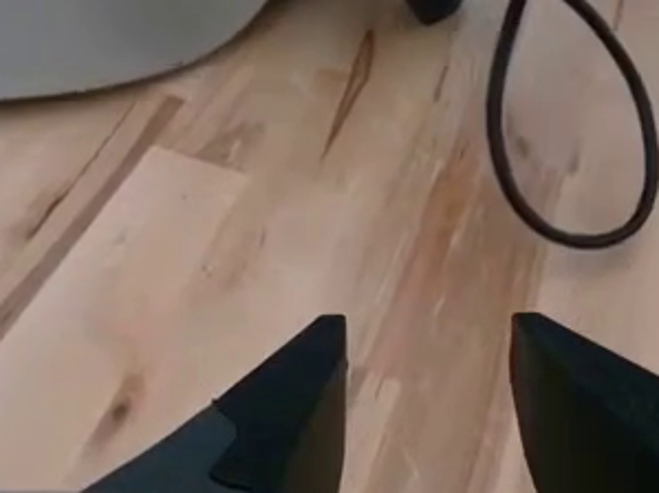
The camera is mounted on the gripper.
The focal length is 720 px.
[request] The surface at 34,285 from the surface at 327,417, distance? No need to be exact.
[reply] Approximately 8 inches.
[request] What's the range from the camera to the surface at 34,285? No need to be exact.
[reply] Roughly 10 inches.
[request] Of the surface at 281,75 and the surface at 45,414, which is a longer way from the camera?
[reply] I think the surface at 281,75.
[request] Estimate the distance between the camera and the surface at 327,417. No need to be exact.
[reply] About 3 inches from the camera.
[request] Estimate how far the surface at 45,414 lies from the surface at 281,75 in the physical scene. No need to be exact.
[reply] About 7 inches apart.
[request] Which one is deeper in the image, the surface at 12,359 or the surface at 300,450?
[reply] The surface at 12,359 sits farther back.
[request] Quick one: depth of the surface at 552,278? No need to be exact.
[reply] That's 11 inches.
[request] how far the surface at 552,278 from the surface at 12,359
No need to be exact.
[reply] About 8 inches.
